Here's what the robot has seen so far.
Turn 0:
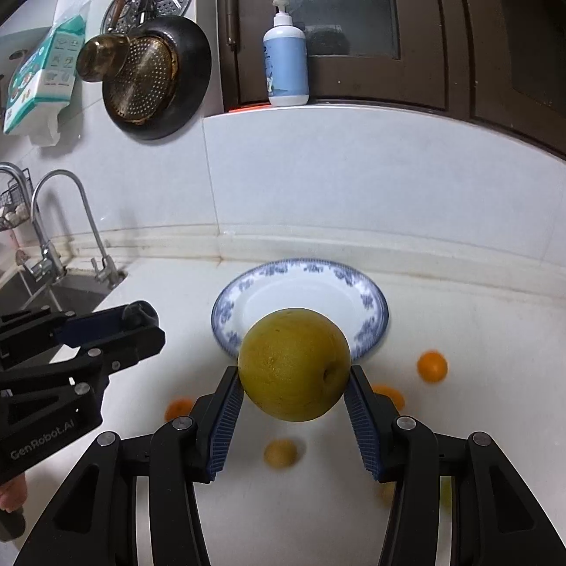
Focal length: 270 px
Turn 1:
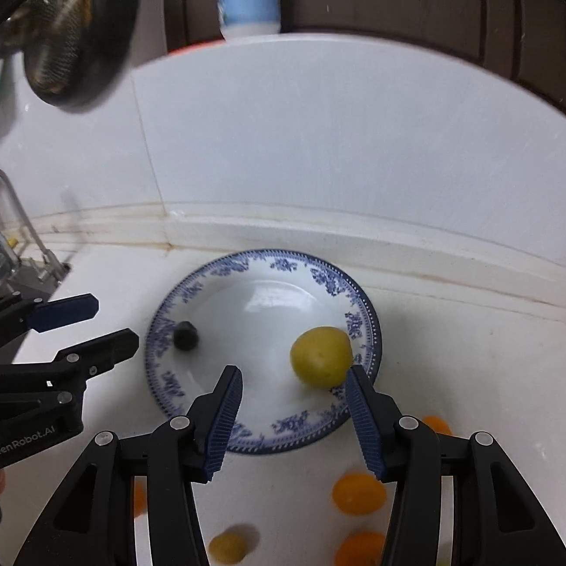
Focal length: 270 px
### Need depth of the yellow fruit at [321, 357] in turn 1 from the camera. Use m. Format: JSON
{"estimate_m": 0.185}

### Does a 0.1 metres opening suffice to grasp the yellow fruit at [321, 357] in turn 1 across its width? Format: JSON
{"estimate": true}

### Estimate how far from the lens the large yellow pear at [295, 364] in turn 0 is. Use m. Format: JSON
{"estimate_m": 0.093}

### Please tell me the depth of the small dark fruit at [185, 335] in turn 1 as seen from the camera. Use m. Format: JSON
{"estimate_m": 0.225}

